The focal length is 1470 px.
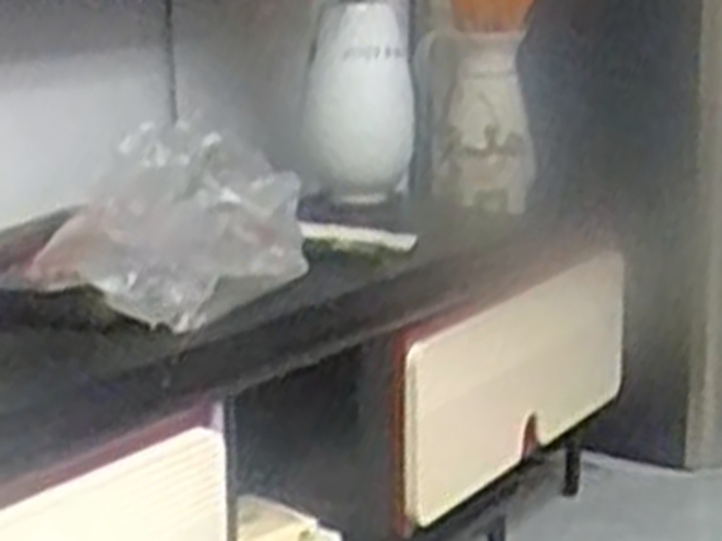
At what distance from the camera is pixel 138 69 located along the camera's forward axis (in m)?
1.499

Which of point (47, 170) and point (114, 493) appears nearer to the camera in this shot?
point (114, 493)

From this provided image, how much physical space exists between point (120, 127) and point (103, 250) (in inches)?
8.20

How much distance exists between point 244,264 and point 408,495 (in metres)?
0.380

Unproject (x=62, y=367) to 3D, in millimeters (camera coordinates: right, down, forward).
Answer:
(-243, 79, 1206)

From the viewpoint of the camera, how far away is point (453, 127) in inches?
74.03

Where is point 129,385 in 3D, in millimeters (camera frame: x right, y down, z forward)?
(-191, 95, 1219)

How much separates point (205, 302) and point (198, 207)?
0.099 meters

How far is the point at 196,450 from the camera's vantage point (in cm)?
125.0

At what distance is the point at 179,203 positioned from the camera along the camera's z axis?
4.382 feet

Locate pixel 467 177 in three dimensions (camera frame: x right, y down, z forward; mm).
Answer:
(140, -122, 1913)

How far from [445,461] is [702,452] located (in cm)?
60.6

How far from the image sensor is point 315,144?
5.432 ft

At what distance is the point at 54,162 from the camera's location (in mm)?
1478

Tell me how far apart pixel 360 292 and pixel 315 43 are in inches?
11.37

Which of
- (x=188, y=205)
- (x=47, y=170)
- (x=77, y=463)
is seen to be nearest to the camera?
(x=77, y=463)

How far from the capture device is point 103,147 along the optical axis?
146.7 cm

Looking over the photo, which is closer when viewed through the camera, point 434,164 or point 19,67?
point 19,67

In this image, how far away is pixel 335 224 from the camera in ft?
5.090

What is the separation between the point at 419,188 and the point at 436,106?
0.419ft

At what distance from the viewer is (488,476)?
72.01 inches

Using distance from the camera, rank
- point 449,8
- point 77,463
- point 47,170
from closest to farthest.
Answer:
point 77,463
point 47,170
point 449,8

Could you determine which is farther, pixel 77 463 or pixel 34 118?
pixel 34 118
